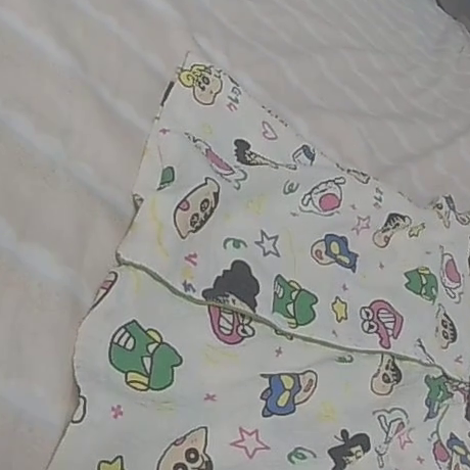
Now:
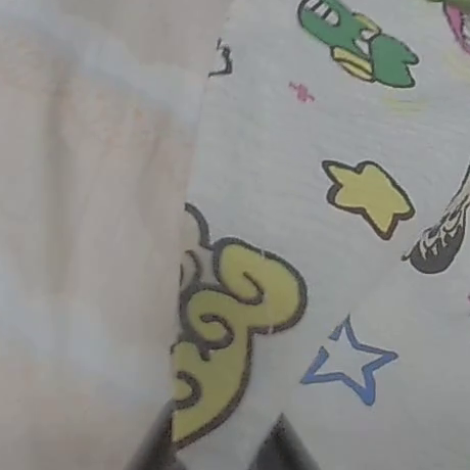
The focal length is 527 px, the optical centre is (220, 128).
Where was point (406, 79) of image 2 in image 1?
[169, 380]
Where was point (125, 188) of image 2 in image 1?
out of view
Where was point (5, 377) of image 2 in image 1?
out of view
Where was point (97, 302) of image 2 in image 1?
out of view
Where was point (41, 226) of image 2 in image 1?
out of view
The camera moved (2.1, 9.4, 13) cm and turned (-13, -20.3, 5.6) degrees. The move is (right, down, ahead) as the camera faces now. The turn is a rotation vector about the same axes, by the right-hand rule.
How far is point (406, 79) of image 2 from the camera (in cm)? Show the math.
In image 1: (169, 380)
Lens distortion: too large to triangulate
Depth by eye: about 17.1 cm
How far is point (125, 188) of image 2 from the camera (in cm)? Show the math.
In image 1: out of view, so can't triangulate
Depth by eye: about 14.5 cm
